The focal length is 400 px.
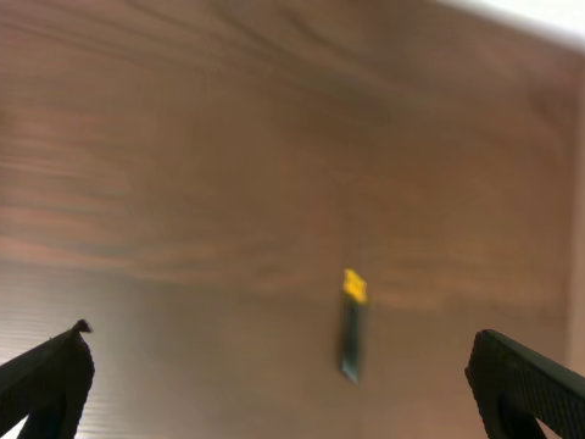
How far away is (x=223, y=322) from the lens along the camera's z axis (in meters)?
0.365

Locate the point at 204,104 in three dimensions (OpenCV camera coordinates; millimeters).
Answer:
(-84, -109, 371)

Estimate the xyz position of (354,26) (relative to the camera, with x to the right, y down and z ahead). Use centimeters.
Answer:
(6.5, -20.4, 41.8)

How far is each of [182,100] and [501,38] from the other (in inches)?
14.97

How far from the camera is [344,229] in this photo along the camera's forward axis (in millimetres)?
404

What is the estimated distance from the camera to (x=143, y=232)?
1.147 feet

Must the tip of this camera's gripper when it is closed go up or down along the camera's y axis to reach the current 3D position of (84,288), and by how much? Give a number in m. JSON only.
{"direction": "down", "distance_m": 0.025}

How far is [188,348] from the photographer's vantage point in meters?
0.355

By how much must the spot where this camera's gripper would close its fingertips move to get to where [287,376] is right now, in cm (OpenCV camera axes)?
(-0.1, 11.6, 28.5)

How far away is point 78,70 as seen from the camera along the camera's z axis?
341 mm

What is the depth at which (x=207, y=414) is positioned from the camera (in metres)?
0.357

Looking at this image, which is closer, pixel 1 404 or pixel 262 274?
pixel 1 404

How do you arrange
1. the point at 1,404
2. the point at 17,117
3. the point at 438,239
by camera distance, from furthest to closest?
the point at 438,239 → the point at 17,117 → the point at 1,404

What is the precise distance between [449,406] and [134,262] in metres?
0.357

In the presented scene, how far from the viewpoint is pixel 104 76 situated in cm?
34.7

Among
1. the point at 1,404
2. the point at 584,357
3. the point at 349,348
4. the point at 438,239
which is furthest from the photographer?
the point at 584,357

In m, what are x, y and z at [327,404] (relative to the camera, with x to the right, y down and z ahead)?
(0.034, 0.181, 0.389)

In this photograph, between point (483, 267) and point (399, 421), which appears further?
point (483, 267)

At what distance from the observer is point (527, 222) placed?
1.539 feet

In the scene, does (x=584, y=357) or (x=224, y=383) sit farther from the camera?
(x=584, y=357)

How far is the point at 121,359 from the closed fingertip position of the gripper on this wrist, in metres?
0.298

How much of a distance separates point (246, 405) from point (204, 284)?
4.73 inches

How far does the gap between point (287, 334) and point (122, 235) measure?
17.8 centimetres

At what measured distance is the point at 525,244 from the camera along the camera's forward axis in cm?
46.7

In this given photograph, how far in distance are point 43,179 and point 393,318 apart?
0.356 meters

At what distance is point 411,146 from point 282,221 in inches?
6.52

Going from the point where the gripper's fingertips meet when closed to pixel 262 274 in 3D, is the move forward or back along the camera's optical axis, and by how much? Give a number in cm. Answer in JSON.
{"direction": "forward", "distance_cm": 28.3}
